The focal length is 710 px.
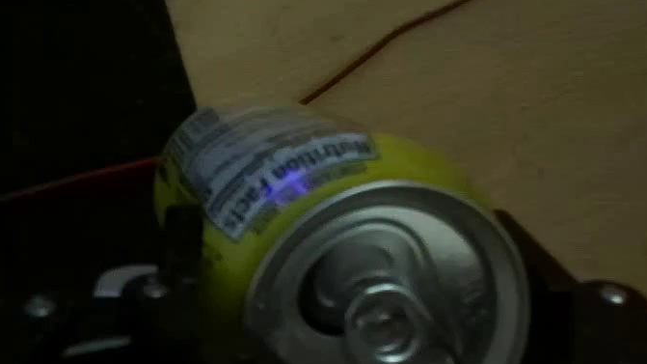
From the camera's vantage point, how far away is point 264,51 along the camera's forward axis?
35.0 centimetres

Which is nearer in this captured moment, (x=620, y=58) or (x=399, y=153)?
(x=399, y=153)

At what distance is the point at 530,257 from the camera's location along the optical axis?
0.491 ft

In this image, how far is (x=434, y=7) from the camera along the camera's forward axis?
0.370 m

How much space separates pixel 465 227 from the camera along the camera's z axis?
0.158 meters

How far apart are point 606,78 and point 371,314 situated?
30.4cm

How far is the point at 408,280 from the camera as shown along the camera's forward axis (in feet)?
0.509

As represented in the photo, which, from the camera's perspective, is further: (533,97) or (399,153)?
(533,97)

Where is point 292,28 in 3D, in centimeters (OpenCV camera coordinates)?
(-1.6, -7.6, 35.1)

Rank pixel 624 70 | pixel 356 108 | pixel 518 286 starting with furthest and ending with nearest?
pixel 624 70 → pixel 356 108 → pixel 518 286

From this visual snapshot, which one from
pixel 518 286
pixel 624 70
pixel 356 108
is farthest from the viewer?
pixel 624 70

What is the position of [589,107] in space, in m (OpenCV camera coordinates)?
(0.142, -0.041, 0.411)

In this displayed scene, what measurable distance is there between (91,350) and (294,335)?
0.054 m

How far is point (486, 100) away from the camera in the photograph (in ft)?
1.286

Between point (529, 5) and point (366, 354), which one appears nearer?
point (366, 354)

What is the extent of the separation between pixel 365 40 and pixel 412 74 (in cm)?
3.1

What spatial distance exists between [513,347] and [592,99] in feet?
0.948

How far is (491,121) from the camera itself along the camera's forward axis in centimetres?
39.6

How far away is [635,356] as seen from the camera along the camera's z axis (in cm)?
10.5

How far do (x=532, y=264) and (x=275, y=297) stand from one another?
2.03 inches

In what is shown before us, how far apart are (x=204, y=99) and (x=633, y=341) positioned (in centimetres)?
26.6

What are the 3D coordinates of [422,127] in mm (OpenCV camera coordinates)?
(51, -29, 386)

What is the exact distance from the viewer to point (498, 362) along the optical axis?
15.6 cm
